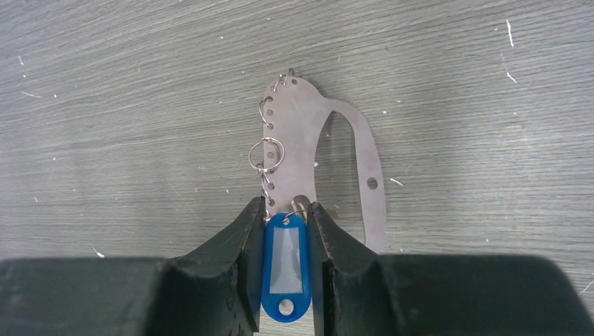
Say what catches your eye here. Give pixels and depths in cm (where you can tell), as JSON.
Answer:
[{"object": "keyring", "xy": [281, 155]}, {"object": "blue-headed key", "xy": [285, 266], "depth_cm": 12.6}]

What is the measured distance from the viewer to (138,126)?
0.298 metres

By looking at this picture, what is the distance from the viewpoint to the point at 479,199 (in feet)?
0.659

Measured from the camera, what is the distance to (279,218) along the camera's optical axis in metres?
0.132

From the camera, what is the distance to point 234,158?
0.264m

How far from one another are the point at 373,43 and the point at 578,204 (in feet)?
0.536

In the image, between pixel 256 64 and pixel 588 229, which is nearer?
pixel 588 229

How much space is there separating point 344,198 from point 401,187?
0.140 feet

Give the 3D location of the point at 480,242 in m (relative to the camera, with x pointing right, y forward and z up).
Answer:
(0.128, 0.204, -0.048)

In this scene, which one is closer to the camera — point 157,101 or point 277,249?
point 277,249

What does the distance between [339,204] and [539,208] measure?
0.128 m

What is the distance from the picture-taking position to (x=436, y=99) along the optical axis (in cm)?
20.2

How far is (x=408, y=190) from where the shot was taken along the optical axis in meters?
0.216

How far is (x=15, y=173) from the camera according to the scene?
383mm

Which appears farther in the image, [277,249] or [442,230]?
[442,230]

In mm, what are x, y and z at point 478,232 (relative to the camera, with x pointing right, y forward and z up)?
(126, 204, -41)

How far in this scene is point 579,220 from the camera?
183mm

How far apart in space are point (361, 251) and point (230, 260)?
0.119ft
